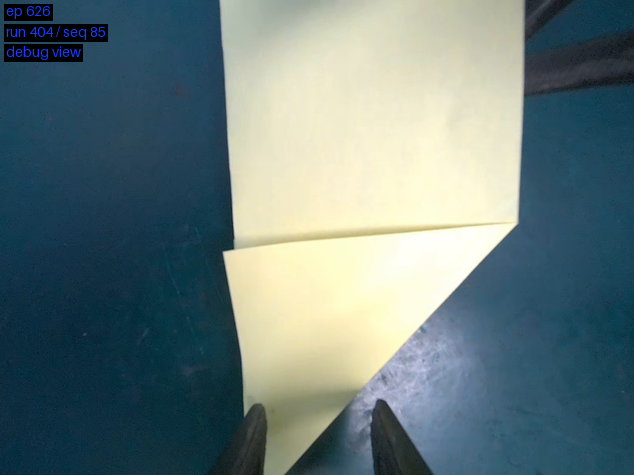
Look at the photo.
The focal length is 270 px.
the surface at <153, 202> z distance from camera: 0.115 metres
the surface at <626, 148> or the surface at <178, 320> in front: the surface at <178, 320>
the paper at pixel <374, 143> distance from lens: 0.106 metres
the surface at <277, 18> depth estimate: 0.112 metres
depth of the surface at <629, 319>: 0.122 metres
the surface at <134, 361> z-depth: 0.108 metres
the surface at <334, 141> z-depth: 0.108 metres
